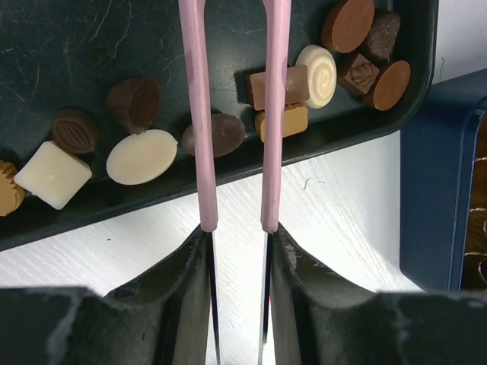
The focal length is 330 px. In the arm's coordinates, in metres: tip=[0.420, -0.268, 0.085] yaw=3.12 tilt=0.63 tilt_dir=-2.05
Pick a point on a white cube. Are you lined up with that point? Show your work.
White cube: pixel (55, 174)
Where the gripper would land if lowered vertically: (214, 188)
Error right in the picture ~ -0.083 m
Error up in the picture ~ 0.017 m
Picture right, in the arm's axes = (cos(yaw), sin(yaw)) = (cos(3.12), sin(3.12)) = (-1.000, 0.022)
Picture up, in the arm's axes = (-sin(yaw), cos(yaw)) = (-0.022, -1.000)
Move = error right * picture right + error up * picture up = -0.083 * (-1.000, 0.022) + 0.017 * (-0.022, -1.000) = (0.083, -0.019) m
Target = tip + move = (0.420, -0.268) + (0.083, -0.019) = (0.503, -0.287) m
Distance to move = sqrt(0.083**2 + (-0.019)**2) = 0.085 m
Lined up (within 0.02 m)? 0.085 >= 0.02, so no
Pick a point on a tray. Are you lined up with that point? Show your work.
Tray: pixel (20, 58)
Where the gripper would land if lowered vertically: (214, 188)
Error right in the picture ~ -0.092 m
Error up in the picture ~ 0.073 m
Picture right, in the arm's axes = (cos(yaw), sin(yaw)) = (cos(3.12), sin(3.12)) = (-1.000, 0.022)
Picture up, in the arm's axes = (-sin(yaw), cos(yaw)) = (-0.022, -1.000)
Move = error right * picture right + error up * picture up = -0.092 * (-1.000, 0.022) + 0.073 * (-0.022, -1.000) = (0.090, -0.075) m
Target = tip + move = (0.420, -0.268) + (0.090, -0.075) = (0.510, -0.343) m
Distance to move = sqrt(0.090**2 + (-0.075)**2) = 0.117 m
Lined up (within 0.02 m)? 0.117 >= 0.02, so no
